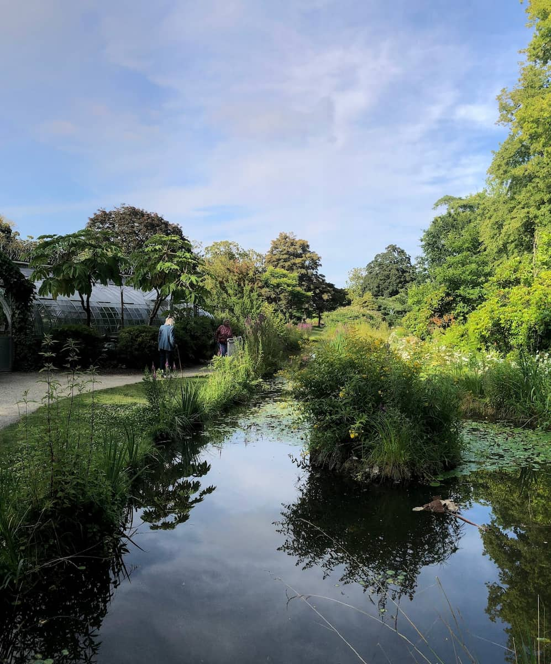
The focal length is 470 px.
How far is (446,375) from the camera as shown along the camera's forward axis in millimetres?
8070

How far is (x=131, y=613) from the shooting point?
2.97 metres

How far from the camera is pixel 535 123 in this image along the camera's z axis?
19.6 m

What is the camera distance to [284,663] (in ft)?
8.35

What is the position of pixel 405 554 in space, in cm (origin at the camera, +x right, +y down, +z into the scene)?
(102, 174, 369)

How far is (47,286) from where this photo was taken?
43.6 ft

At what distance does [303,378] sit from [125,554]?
9.91 feet

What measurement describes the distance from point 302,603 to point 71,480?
1.80 metres

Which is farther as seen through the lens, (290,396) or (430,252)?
(430,252)

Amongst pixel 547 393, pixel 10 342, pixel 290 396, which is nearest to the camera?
pixel 547 393

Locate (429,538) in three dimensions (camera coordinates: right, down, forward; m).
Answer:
(1.29, 1.73, 3.99)

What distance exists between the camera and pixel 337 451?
565cm

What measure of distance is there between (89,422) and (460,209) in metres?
36.1

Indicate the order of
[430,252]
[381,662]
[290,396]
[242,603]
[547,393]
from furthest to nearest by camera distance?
[430,252] > [290,396] > [547,393] > [242,603] > [381,662]

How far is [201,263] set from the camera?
48.8 ft

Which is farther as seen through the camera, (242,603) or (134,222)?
(134,222)

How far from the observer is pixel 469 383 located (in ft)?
27.2

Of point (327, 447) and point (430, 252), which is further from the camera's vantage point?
point (430, 252)

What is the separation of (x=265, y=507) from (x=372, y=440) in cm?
146

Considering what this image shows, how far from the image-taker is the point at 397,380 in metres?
5.68

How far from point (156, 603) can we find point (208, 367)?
8368 millimetres

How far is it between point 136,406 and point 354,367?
3819mm

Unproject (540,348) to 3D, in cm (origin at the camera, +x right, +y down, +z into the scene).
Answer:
(570, 35, 1018)
